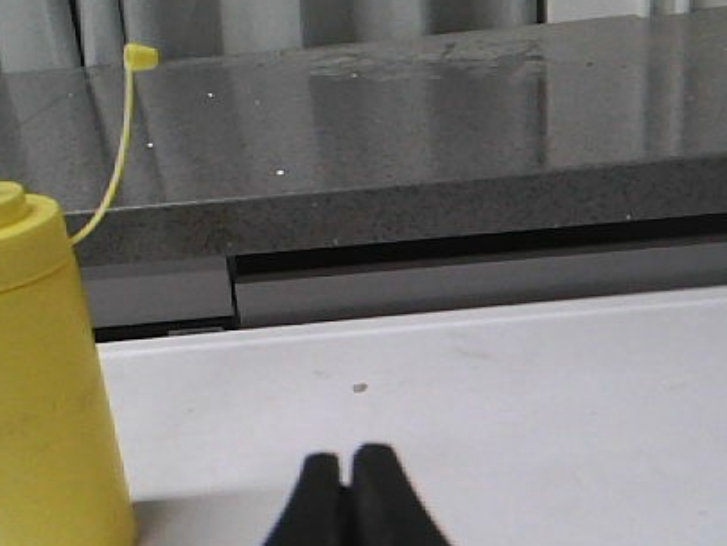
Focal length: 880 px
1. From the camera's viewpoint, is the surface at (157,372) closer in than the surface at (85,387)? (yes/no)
no
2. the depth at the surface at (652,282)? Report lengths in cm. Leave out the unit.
61
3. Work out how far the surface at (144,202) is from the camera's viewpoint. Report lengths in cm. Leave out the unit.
58
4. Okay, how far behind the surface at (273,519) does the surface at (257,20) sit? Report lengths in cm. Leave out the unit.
74
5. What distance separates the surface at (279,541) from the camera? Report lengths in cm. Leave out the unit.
9
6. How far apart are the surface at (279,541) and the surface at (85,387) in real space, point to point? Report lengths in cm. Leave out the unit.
30
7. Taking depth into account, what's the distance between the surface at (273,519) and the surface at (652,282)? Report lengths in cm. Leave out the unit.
33
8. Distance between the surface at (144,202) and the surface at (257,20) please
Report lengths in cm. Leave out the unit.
65
